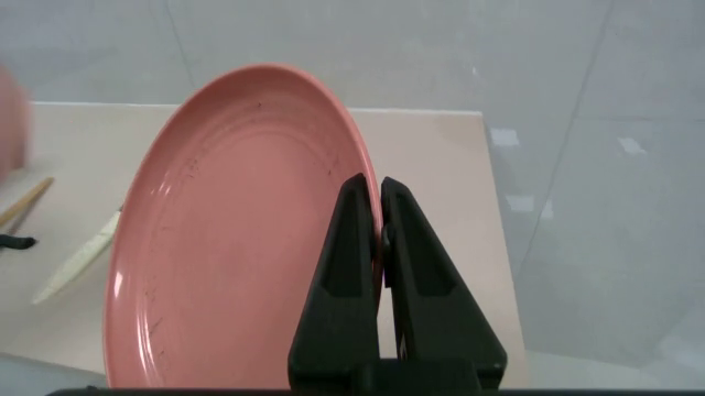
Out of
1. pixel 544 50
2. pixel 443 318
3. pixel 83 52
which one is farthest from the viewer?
pixel 83 52

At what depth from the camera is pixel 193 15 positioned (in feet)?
2.217

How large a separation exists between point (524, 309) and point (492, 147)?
1.781 ft

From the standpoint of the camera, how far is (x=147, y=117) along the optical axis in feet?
2.669

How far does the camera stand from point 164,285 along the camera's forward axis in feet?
0.592

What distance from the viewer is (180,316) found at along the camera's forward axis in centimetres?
17.3

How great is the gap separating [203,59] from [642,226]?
38.92 inches

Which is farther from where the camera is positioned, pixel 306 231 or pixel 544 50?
pixel 544 50

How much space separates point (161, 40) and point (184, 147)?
2.276 feet

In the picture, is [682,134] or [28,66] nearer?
[682,134]

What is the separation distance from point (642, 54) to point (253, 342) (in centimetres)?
69.9

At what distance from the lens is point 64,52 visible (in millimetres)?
812

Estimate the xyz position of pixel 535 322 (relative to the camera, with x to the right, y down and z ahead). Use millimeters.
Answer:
(544, 361, 1028)

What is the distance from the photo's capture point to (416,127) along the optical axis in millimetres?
643

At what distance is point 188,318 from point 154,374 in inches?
1.18

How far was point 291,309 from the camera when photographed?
5.57 inches

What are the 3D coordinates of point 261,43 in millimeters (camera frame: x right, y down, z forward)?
(-166, -298, 680)

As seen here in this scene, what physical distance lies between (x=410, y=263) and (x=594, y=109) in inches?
27.61

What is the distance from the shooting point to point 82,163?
25.96 inches

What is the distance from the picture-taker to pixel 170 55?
749 millimetres

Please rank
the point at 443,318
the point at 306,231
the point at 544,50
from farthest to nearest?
1. the point at 544,50
2. the point at 306,231
3. the point at 443,318

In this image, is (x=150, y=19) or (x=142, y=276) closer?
(x=142, y=276)

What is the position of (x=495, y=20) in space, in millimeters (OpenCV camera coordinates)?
(233, -284, 561)
